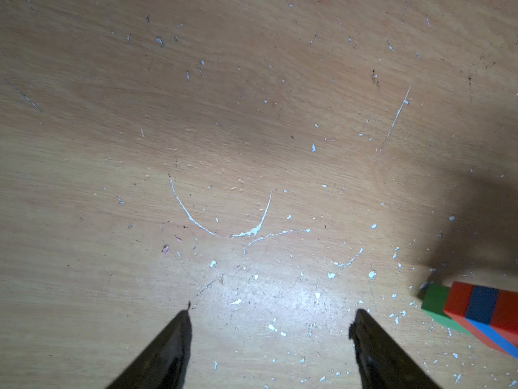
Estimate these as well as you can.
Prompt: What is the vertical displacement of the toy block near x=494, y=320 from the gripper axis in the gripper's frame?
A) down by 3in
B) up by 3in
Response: A

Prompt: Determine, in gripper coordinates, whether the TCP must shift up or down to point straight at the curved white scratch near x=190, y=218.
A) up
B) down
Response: B

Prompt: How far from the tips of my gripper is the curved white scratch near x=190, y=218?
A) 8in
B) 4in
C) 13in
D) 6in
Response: D

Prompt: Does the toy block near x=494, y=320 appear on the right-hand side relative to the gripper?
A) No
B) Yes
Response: B

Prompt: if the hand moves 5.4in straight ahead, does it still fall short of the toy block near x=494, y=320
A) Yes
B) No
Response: B

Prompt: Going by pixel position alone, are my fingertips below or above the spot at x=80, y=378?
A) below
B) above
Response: B

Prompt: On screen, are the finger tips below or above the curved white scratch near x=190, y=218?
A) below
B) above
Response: A

